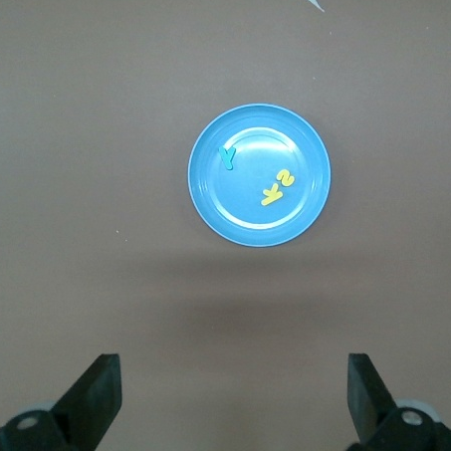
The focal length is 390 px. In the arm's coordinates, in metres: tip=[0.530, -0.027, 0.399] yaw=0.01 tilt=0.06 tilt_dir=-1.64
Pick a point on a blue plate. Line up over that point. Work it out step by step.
Blue plate: pixel (237, 223)
Where the gripper would land: (254, 218)
Gap right in the picture ≈ -0.024 m
Gap up in the picture ≈ -0.006 m
Picture right, in the arm's axes = (cos(yaw), sin(yaw)) = (cos(0.01), sin(0.01)) = (1.000, 0.010)
Picture up, in the arm's axes = (-sin(yaw), cos(yaw)) = (-0.010, 1.000)
Move = gap right * picture right + gap up * picture up = -0.024 * (1.000, 0.010) + (-0.006) * (-0.010, 1.000) = (-0.024, -0.006) m
New position = tip + move = (0.530, -0.027) + (-0.024, -0.006) = (0.506, -0.033) m
Length of the move = sqrt((-0.024)^2 + (-0.006)^2) = 0.025 m
Already lined up (within 0.02 m)? 0.025 >= 0.02, so no
